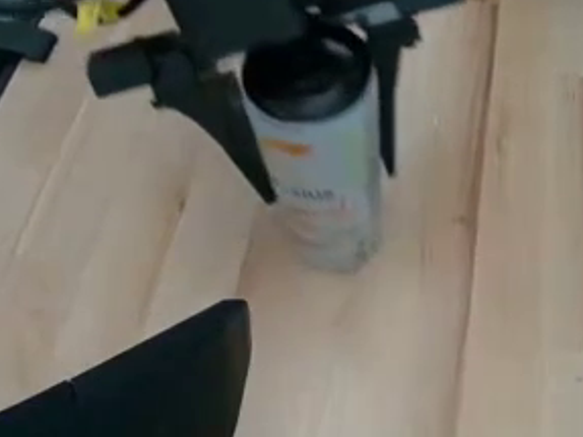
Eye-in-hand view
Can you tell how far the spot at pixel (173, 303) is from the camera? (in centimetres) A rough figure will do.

41 centimetres.

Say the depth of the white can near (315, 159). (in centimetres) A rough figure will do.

The white can near (315, 159) sits about 29 centimetres away.

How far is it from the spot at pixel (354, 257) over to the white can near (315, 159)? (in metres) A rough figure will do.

I get 0.11 metres.

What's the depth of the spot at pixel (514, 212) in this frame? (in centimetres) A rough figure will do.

Depth: 40 centimetres.

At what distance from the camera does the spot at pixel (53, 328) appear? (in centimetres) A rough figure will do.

The spot at pixel (53, 328) sits about 41 centimetres away.

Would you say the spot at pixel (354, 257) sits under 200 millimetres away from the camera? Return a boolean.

False

